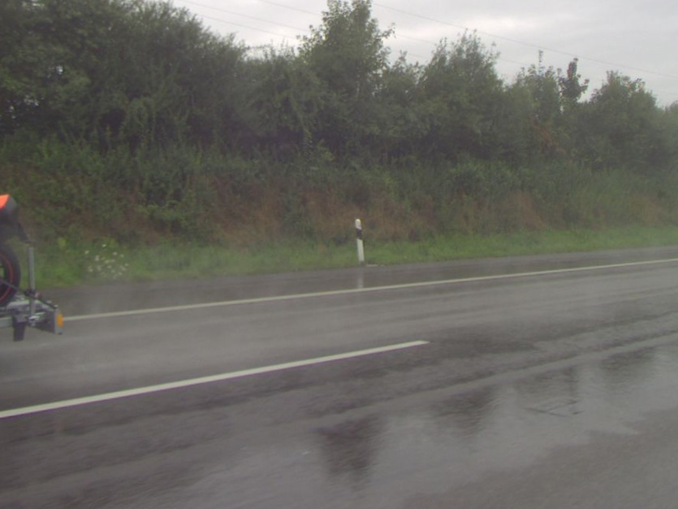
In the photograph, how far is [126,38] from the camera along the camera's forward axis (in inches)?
890

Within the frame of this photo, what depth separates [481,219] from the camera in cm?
2792

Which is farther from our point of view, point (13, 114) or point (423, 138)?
point (423, 138)

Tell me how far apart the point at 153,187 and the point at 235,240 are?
8.42ft

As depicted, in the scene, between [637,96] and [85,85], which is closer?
[85,85]

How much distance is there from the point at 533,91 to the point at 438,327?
29.4m

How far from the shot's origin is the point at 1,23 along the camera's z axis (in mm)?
19159

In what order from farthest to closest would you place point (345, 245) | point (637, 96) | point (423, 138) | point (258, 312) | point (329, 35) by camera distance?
point (637, 96)
point (423, 138)
point (329, 35)
point (345, 245)
point (258, 312)

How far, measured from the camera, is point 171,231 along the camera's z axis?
19545mm

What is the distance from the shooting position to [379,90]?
1276 inches

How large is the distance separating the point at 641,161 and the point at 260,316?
38069 mm

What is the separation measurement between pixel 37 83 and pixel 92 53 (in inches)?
65.8

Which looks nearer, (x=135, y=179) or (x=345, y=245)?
(x=135, y=179)

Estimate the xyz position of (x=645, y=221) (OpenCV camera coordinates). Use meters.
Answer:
(13.04, -1.44, 36.08)

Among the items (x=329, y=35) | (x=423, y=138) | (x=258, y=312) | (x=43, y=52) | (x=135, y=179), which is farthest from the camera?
(x=423, y=138)

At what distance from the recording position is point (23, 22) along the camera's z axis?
1905cm

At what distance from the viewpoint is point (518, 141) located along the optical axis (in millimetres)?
34273

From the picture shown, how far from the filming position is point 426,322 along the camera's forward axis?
31.7 ft

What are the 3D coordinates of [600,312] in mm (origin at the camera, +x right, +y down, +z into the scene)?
(3325, 696, 10816)

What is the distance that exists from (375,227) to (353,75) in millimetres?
6359

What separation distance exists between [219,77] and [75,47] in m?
5.29

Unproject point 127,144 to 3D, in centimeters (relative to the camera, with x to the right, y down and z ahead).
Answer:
(-582, -291, 2165)

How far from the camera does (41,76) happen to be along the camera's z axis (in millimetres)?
19830
